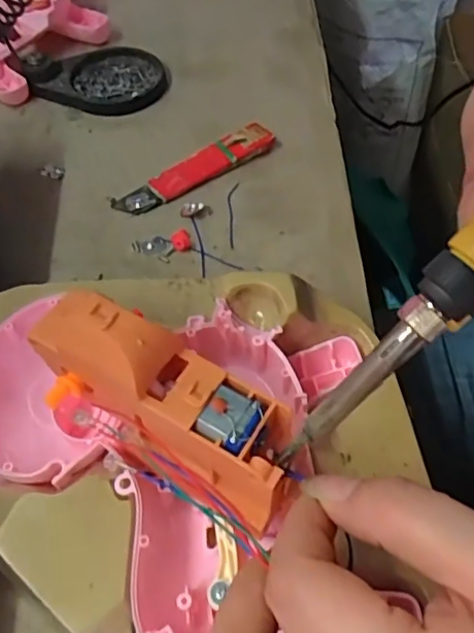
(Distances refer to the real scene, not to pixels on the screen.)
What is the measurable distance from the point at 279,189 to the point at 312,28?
17.3cm

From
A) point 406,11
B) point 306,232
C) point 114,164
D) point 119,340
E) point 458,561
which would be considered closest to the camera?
point 458,561

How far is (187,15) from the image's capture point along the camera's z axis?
450mm

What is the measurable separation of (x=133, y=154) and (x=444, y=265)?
9.86 inches

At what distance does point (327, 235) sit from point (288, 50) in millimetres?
186

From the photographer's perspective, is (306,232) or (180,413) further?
(306,232)

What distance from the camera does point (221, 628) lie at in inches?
5.87

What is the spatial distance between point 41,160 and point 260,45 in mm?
184

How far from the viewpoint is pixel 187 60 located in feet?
1.38

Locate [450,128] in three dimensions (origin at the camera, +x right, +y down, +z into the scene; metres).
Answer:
(0.329, -0.289, 0.895)

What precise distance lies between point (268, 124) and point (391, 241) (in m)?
0.48

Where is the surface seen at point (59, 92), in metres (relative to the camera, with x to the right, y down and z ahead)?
(-0.118, -0.149, 0.386)

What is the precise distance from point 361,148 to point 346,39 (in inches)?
6.44

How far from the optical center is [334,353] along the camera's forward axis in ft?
0.81

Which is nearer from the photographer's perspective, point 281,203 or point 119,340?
point 119,340

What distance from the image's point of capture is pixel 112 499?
0.20 m

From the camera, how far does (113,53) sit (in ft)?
1.37

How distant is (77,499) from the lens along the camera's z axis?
19.6cm

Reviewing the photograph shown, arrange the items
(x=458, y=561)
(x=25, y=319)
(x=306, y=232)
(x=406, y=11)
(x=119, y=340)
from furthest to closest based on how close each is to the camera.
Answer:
(x=406, y=11) → (x=306, y=232) → (x=25, y=319) → (x=119, y=340) → (x=458, y=561)

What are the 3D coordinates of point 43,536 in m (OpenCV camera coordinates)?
(-0.060, 0.068, 0.190)

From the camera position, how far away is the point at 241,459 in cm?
17.0

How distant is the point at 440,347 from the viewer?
14.51 inches

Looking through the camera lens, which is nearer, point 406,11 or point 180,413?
point 180,413
